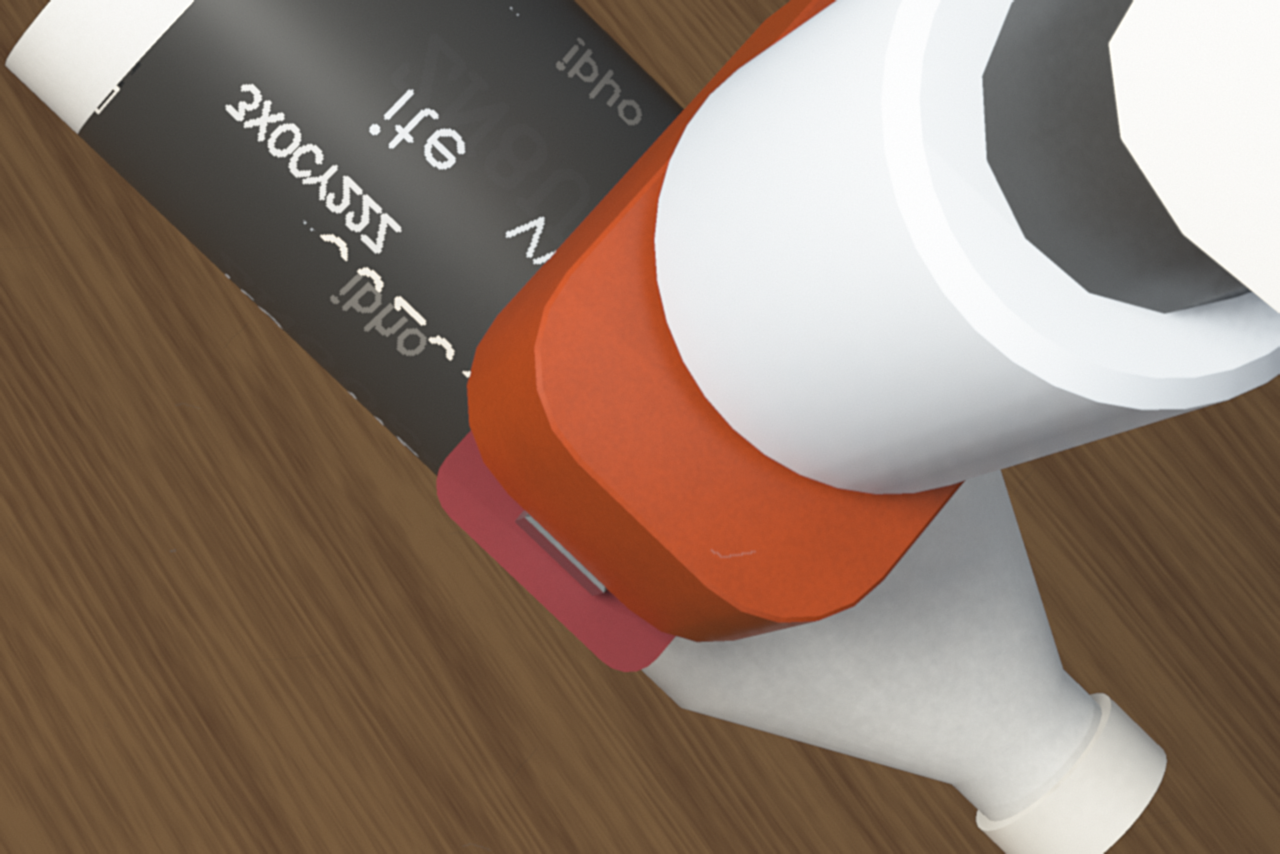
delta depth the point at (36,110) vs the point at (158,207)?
115 cm

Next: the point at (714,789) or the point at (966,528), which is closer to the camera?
the point at (966,528)

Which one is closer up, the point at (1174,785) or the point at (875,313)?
the point at (875,313)

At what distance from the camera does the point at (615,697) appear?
145 cm

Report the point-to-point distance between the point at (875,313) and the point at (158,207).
17 cm

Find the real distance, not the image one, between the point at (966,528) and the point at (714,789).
94 cm

